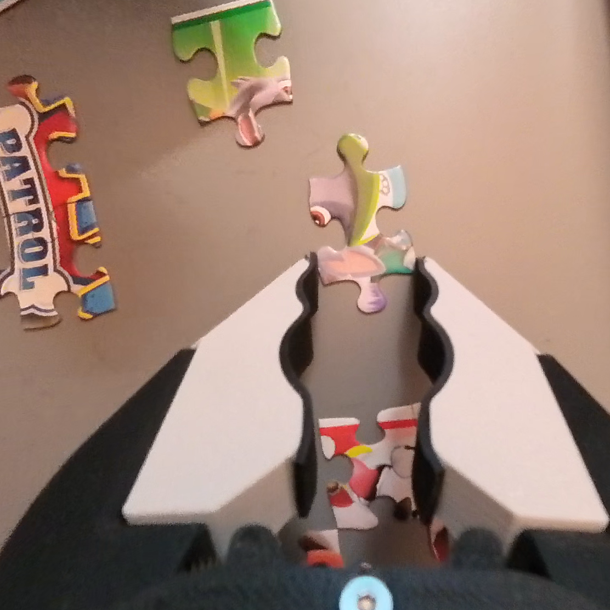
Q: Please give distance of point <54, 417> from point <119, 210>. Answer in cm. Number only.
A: 7.6
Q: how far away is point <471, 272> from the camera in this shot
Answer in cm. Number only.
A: 14.9
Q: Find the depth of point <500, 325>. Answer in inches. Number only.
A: 3.8
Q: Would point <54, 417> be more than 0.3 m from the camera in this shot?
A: nope
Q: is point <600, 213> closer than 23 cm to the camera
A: yep
